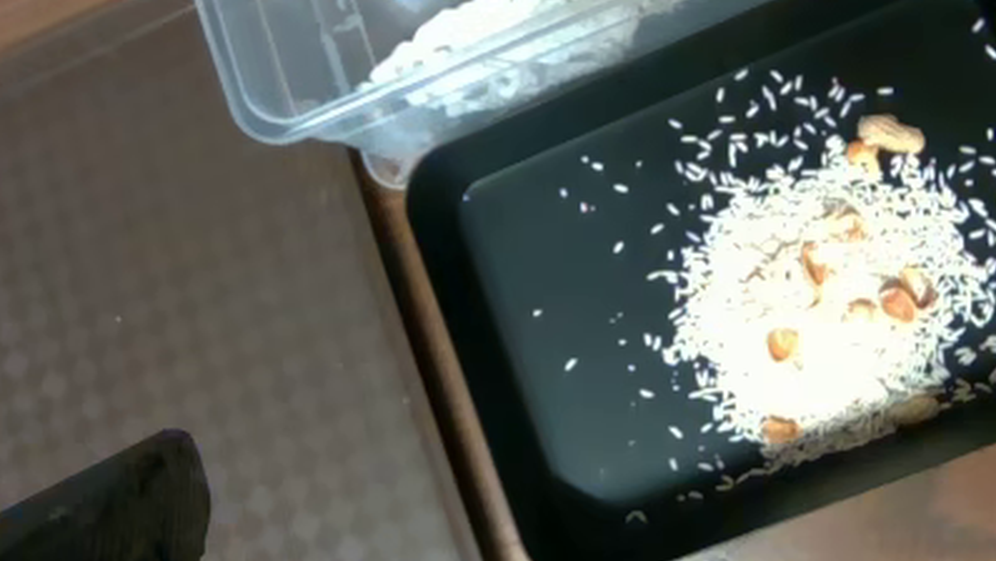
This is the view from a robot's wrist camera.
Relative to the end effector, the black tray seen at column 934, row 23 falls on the right.
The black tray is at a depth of 354 mm.
